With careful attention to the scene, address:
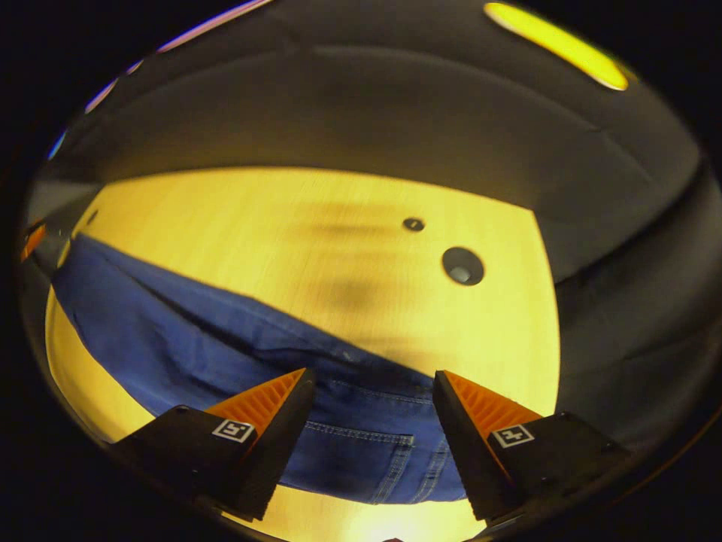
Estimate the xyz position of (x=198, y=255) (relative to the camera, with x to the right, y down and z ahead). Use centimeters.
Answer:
(-20.0, -2.3, 24.7)

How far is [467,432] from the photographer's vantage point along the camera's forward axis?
0.073m

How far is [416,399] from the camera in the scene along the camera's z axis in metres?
0.174

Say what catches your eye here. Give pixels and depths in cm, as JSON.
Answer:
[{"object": "jeans", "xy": [207, 339], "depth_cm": 19.1}, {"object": "back pocket", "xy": [356, 459], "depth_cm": 14.2}]

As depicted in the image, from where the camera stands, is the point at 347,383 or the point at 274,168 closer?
the point at 347,383

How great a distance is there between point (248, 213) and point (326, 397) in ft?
0.831

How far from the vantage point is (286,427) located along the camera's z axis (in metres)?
0.085

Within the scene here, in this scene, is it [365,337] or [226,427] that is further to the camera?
[365,337]

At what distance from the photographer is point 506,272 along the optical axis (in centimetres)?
24.8

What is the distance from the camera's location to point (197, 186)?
0.300 meters

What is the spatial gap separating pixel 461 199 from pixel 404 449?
340 mm

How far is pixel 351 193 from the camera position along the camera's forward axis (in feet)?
0.965

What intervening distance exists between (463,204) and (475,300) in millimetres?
157

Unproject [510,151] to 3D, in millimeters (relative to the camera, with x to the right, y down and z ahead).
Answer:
(162, -152, 199)

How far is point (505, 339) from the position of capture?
207 millimetres

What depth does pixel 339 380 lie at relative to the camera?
0.182m

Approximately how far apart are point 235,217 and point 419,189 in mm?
247

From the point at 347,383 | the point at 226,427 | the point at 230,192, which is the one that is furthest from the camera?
the point at 230,192
